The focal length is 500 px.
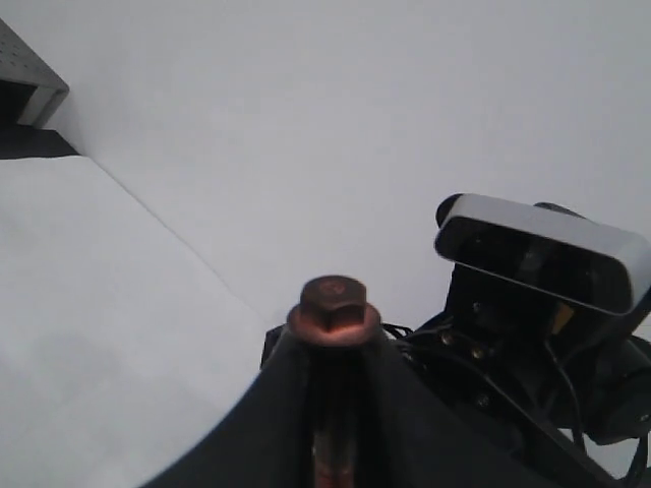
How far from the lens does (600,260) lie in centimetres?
17.7

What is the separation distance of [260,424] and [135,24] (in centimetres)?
75.8

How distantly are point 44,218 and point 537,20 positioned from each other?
0.616 metres

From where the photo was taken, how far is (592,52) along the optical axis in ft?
1.888

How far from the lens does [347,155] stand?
0.666 metres

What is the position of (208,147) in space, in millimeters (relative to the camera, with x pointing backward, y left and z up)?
(-716, 168, 106)

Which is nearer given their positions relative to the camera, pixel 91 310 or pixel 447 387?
pixel 447 387

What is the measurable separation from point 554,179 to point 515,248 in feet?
1.487

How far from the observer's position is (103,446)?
428 mm

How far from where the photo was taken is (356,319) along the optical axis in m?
0.104

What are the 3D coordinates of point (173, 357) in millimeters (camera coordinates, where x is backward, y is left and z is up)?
(-569, 172, -152)

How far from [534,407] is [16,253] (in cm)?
51.5

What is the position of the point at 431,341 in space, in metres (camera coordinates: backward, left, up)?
(-0.206, -0.043, -0.049)

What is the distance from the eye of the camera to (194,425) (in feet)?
1.695

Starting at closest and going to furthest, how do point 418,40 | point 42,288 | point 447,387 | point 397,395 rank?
point 397,395 < point 447,387 < point 42,288 < point 418,40

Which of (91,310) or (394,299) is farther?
(394,299)

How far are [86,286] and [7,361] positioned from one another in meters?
0.141

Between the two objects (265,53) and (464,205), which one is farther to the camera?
(265,53)

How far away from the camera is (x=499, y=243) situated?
208 mm

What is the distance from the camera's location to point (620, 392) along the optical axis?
0.879 feet

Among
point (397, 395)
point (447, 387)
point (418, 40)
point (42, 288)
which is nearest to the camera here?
point (397, 395)

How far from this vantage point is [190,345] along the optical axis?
0.606m

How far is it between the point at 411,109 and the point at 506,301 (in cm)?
44.4
